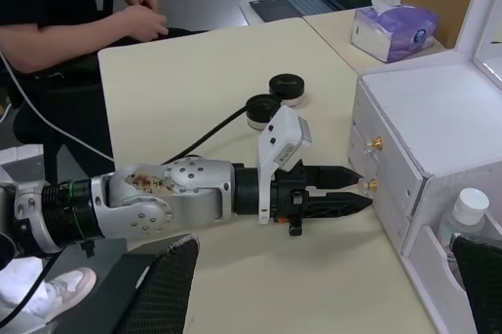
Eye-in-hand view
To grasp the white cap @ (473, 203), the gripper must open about 2.0 centimeters.
